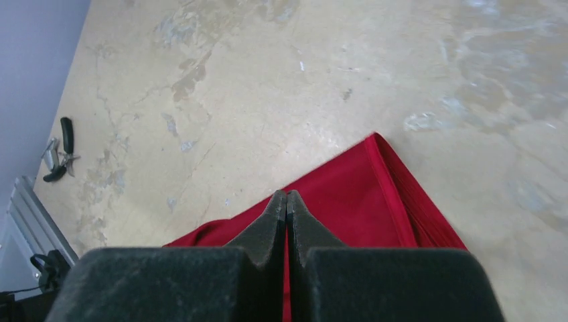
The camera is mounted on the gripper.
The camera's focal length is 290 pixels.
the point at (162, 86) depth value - 359mm
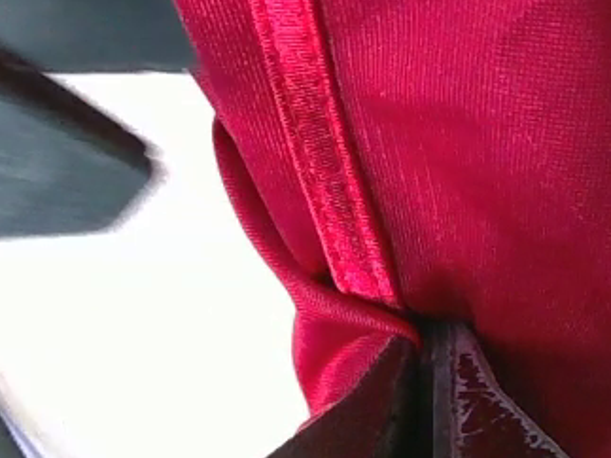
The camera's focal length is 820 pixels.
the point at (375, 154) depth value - 121mm
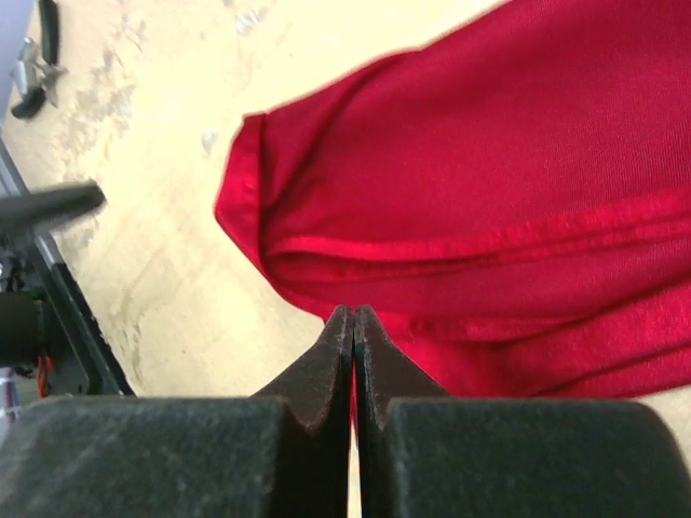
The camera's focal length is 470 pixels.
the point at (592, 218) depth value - 146mm
